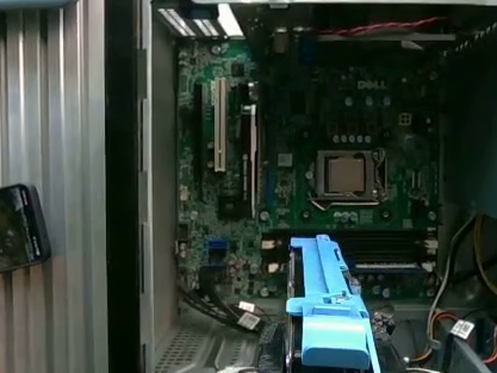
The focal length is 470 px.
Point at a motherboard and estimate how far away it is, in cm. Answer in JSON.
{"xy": [309, 142], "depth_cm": 44.2}
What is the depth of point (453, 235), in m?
0.452
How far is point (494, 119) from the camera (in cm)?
33.7
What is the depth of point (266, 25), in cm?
38.3
